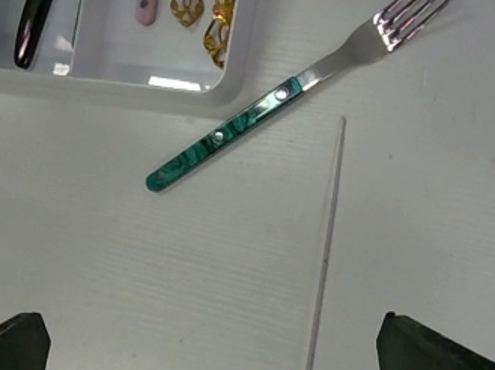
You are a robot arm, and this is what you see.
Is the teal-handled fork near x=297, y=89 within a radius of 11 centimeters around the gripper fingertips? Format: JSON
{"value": false}

